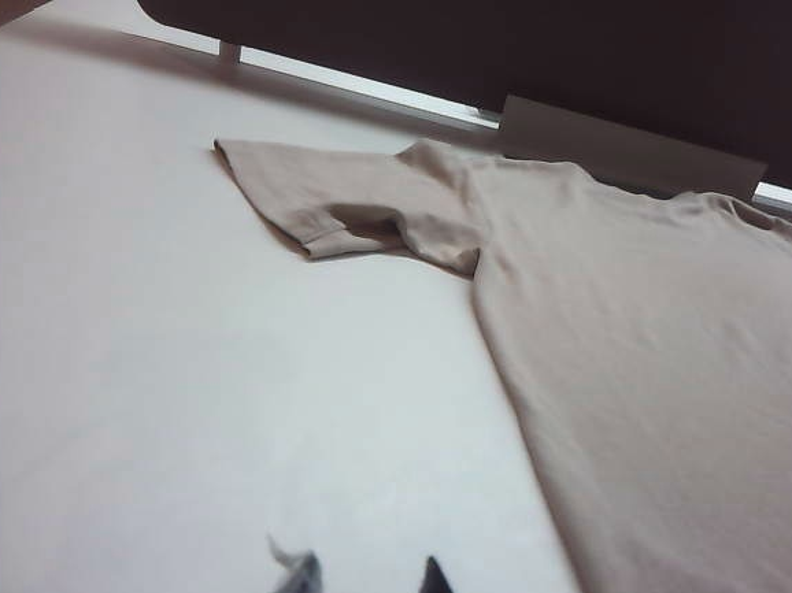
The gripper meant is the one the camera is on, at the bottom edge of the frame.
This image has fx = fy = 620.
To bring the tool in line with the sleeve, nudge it left.
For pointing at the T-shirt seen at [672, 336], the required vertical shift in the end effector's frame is down.
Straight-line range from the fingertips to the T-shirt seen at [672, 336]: 41.6 cm.
